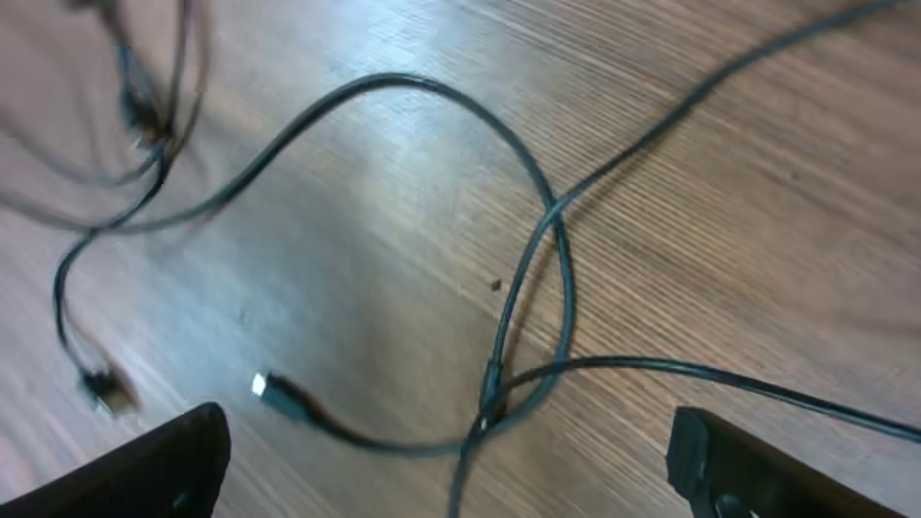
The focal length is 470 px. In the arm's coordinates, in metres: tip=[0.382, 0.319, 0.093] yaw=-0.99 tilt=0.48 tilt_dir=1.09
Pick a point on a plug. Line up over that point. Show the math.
Plug: pixel (274, 392)
Spot straight below the gripper: (517, 338)
Offset right in the picture ≈ -0.115 m
Offset up in the picture ≈ -0.032 m
Picture right, in the arm's axes = (cos(yaw), sin(yaw)) = (cos(-0.99), sin(-0.99)) = (0.549, -0.836)
Picture up, in the arm's axes = (-sin(yaw), cos(yaw)) = (0.836, 0.549)
Move = offset right · picture right + offset up · picture up = -0.115 · (0.549, -0.836) + (-0.032) · (0.836, 0.549) = (-0.090, 0.079) m
Target = tip + move = (0.382, 0.319) + (-0.090, 0.079) = (0.292, 0.398) m
Length of the move = √((-0.090)² + 0.079²) = 0.120 m
Lined up to begin with (within 0.02 m)? 0.120 ≥ 0.02, so no
